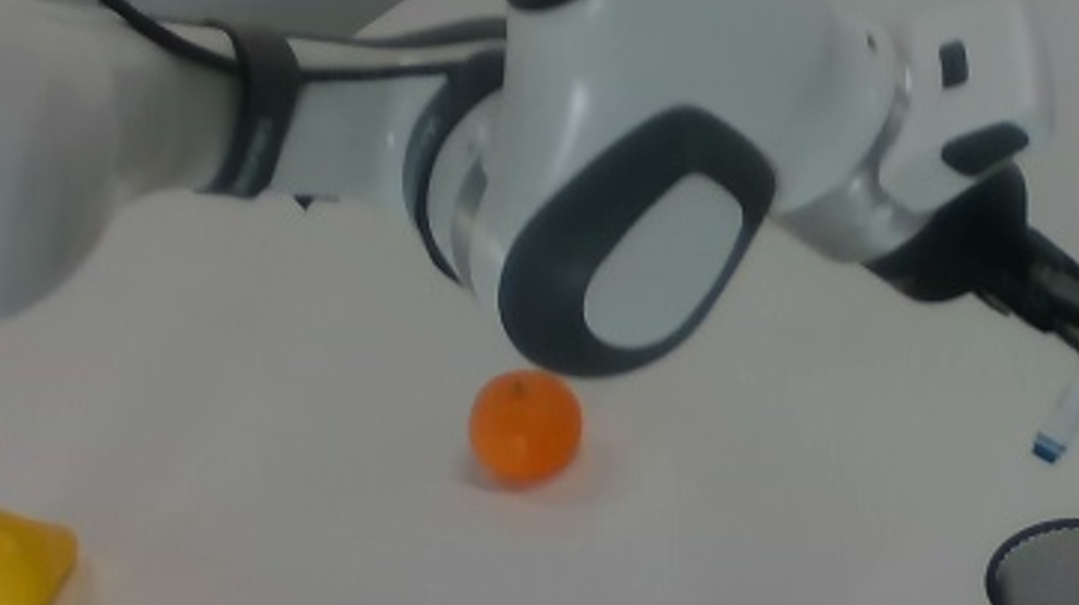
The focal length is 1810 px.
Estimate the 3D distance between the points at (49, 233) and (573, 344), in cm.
18.5
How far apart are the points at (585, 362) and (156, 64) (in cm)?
18.1
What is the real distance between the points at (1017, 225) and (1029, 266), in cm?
2.1
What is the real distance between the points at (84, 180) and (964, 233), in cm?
34.0
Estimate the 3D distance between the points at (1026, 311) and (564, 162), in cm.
24.9
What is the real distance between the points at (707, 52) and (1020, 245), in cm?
18.7
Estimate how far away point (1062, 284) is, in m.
0.758
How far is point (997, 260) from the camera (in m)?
0.744
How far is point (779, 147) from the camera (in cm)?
66.2
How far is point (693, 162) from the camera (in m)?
0.630
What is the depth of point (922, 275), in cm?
74.1
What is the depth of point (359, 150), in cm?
70.6
